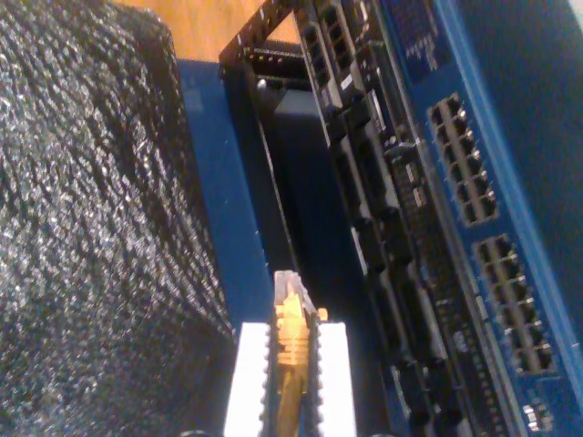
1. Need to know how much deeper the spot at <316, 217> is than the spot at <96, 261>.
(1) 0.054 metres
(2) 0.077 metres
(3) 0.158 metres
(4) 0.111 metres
3
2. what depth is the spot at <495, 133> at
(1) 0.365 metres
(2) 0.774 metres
1
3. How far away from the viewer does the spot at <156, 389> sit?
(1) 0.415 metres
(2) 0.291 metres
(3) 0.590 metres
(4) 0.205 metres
1
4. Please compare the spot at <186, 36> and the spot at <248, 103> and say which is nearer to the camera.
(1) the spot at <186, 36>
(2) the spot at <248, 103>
2
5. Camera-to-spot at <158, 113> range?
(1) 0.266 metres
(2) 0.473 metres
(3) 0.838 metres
2
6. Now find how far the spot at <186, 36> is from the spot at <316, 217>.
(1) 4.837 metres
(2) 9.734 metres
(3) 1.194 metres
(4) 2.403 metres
3
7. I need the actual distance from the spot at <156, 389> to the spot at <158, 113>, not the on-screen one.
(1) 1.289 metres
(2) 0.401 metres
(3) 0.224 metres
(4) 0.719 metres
3
